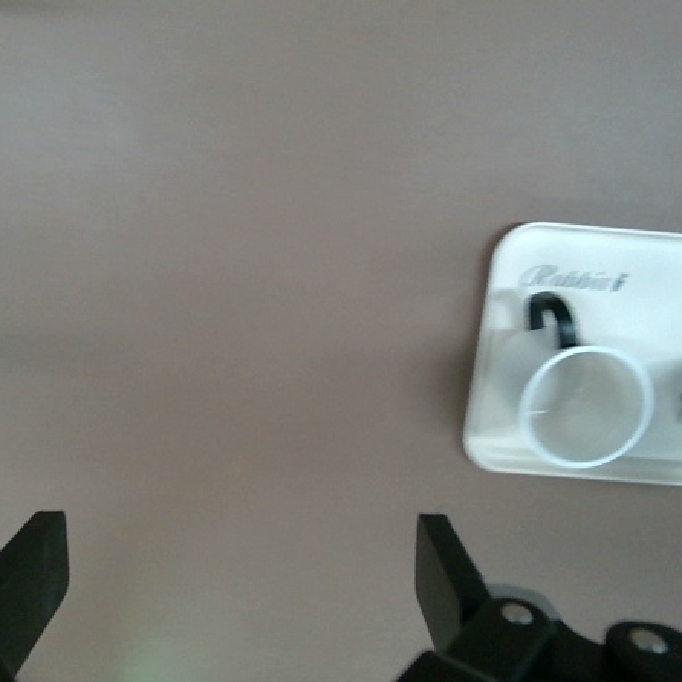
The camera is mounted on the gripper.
To get the cup located at x=581, y=399 out of the picture by the longest sideways route, do I slide it right or left?
Answer:
left
Would the handle located at x=546, y=300 appear on the right or left if this photo were shown unmirrored?
Answer:
right
If the arm jogs its gripper a bit to the right in the camera image, does that move it away from or toward the handle located at x=546, y=300?
Answer:
toward
Which half of the frame is the better place to drop a tool that must not touch the cup located at x=581, y=399, left or right?
Answer:
left
